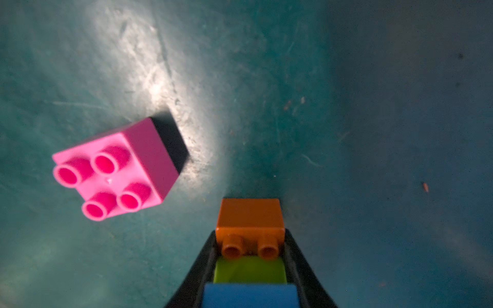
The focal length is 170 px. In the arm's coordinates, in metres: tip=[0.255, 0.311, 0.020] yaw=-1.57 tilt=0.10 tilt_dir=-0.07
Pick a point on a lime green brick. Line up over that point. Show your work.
Lime green brick: at (249, 270)
Where the gripper would land: (253, 232)
Error right in the image ~ -0.004 m
Error up in the image ~ 0.010 m (measured parallel to the ground, though from here the point appears below the landing spot)
Image right, in the arm's axes = (cos(yaw), sin(yaw)) = (cos(-1.57), sin(-1.57)) = (0.001, -1.000)
Image up, in the arm's axes = (-sin(yaw), cos(yaw)) = (1.000, 0.001)
Move = error right * image right + error up * image up = -0.004 * (0.001, -1.000) + 0.010 * (1.000, 0.001) = (0.010, 0.004) m
Goal = tip + move = (0.255, 0.311) + (0.010, 0.004) = (0.265, 0.315) m
Distance to move = sqrt(0.010**2 + 0.004**2) = 0.011 m
Lined up before the move (within 0.02 m)? 0.011 < 0.02, so yes
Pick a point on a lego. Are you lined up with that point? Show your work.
Lego: at (120, 171)
Where the gripper would land: (253, 232)
Error right in the image ~ -0.054 m
Error up in the image ~ 0.049 m
Image right, in the arm's axes = (cos(yaw), sin(yaw)) = (cos(-1.57), sin(-1.57)) = (0.001, -1.000)
Image up, in the arm's axes = (-sin(yaw), cos(yaw)) = (1.000, 0.001)
Move = error right * image right + error up * image up = -0.054 * (0.001, -1.000) + 0.049 * (1.000, 0.001) = (0.049, 0.054) m
Goal = tip + move = (0.255, 0.311) + (0.049, 0.054) = (0.304, 0.365) m
Distance to move = sqrt(0.049**2 + 0.054**2) = 0.073 m
Lined up (within 0.02 m)? 0.073 >= 0.02, so no
